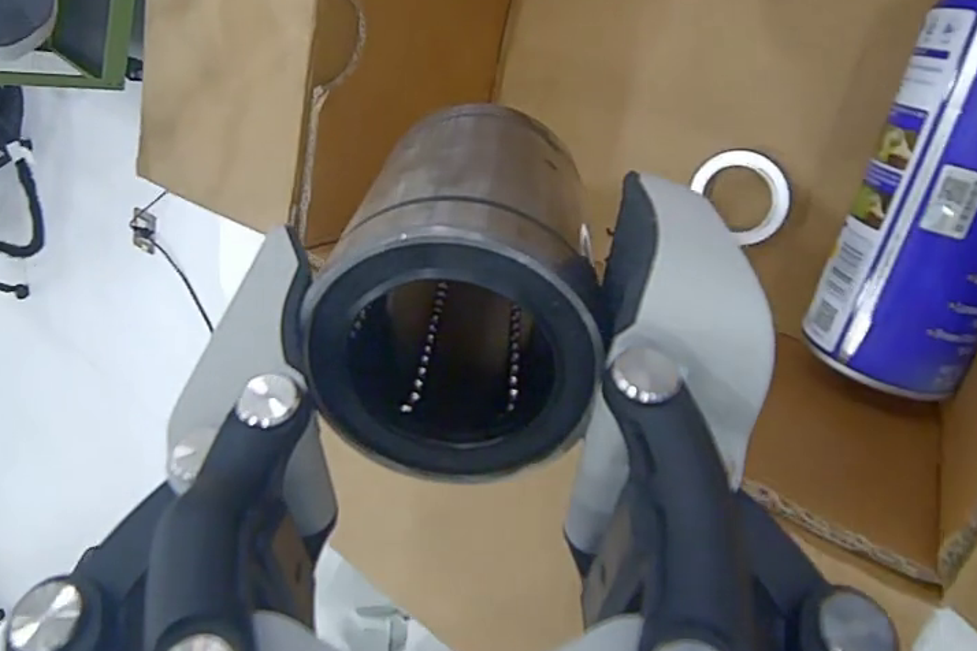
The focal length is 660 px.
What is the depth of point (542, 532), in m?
0.257
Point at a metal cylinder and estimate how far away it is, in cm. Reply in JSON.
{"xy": [454, 324], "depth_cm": 12.5}
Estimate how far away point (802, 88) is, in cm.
32.0
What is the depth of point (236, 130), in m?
0.347
